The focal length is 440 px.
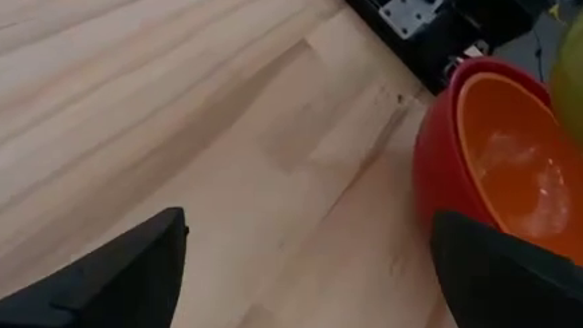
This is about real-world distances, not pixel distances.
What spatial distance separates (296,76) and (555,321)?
0.401m

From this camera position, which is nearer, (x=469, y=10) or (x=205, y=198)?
(x=205, y=198)

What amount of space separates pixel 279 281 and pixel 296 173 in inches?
3.99

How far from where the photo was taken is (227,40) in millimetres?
423

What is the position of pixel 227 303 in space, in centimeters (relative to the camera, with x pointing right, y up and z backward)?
(-4.6, -9.9, -31.0)

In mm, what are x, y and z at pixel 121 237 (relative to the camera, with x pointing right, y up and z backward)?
(-34, -15, -86)

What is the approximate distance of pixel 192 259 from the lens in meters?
0.311

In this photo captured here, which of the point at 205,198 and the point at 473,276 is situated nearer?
the point at 473,276

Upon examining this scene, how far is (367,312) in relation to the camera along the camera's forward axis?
1.209 feet

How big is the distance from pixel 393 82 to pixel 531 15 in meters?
0.159

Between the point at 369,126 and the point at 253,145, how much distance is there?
0.497 feet

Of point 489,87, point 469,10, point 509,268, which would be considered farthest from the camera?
point 469,10

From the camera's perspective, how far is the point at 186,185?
1.095 ft

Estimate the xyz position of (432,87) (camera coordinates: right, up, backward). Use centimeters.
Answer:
(18.3, 10.0, -56.9)

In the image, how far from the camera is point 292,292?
341 millimetres

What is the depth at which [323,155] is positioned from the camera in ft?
1.385

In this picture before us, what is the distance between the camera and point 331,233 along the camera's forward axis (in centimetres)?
38.6

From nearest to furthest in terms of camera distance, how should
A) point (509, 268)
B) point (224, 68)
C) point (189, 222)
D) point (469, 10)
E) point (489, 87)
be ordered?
1. point (509, 268)
2. point (189, 222)
3. point (224, 68)
4. point (489, 87)
5. point (469, 10)

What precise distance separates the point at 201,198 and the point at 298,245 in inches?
3.52

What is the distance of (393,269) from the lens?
404 mm

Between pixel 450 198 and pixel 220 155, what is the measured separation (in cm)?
19.3

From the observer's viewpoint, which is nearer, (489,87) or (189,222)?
(189,222)

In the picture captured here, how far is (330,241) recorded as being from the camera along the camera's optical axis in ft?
1.250
